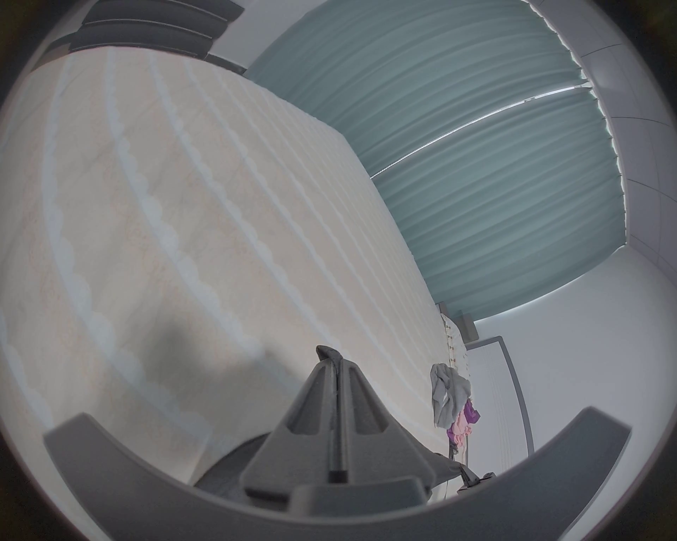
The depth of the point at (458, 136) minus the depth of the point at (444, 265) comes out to -20.0 in.
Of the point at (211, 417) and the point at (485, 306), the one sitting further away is the point at (485, 306).
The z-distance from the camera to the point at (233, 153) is 7.8 in.
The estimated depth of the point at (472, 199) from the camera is 45.7 in.
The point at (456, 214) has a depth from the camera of 49.6 in.
